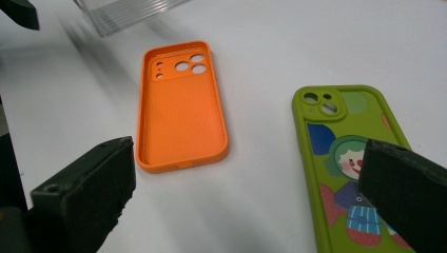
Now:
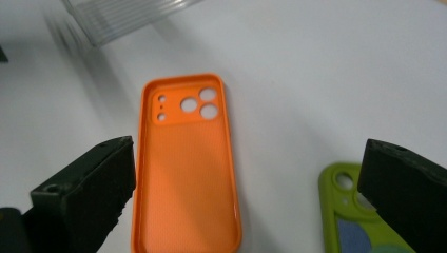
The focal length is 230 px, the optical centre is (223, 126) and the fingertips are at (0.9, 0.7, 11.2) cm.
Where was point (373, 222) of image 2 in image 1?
[337, 121]
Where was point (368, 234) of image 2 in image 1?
[332, 130]
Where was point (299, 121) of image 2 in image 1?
[275, 69]
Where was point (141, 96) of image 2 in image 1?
[142, 62]
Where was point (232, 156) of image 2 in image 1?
[219, 95]
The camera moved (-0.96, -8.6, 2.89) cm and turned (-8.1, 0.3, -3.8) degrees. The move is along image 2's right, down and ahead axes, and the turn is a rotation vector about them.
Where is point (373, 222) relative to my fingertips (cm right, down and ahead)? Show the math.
In image 1: (337, 121)
Lens distortion: small
Corrected for the turn = (337, 121) rotated by (8.1, -0.3, 3.8) degrees = (338, 96)
Parallax in y = 96 - 222 = -126 px
Pixels from centre = 96 - 126 = -30 px
Depth = (focal length × move down - pixels from centre × move ahead) / parallax = (230 × (-8.6) - (-30) × 2.89) / (-126) = (-1978 - (-86.7)) / (-126) = -1891.3 / (-126) = 15.0 cm
Right of the camera ≈ 9.9 cm
Down from the camera ≈ 6.4 cm
From the fingertips = (right, down, depth) - fingertips = (9.9, 6.4, 15.0) - (0.9, 0.7, 11.2) = (9.0, 5.7, 3.8) cm
Between the fingers? no
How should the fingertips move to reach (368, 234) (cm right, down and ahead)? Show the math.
In image 1: (332, 130)
Lens distortion: small
Corrected for the turn = (332, 130) rotated by (8.1, -0.3, 3.8) degrees = (332, 105)
Parallax in y = 105 - 234 = -129 px
Pixels from centre = 105 - 126 = -21 px
Depth = (focal length × move down - pixels from centre × move ahead) / parallax = (230 × (-8.6) - (-21) × 2.89) / (-129) = (-1978 - (-60.69)) / (-129) = -1917.31 / (-129) = 14.9 cm
Right of the camera = (x - centre x) × depth / focal length = (368 - 223) × 14.9 / 230 = 9.4 cm
Down from the camera = (y - centre y) × depth / focal length = (234 - 126) × 14.9 / 230 = 7.0 cm
From the fingertips = (right, down, depth) - fingertips = (9.4, 7.0, 14.9) - (0.9, 0.7, 11.2) = (8.5, 6.3, 3.7) cm
Between the fingers? no
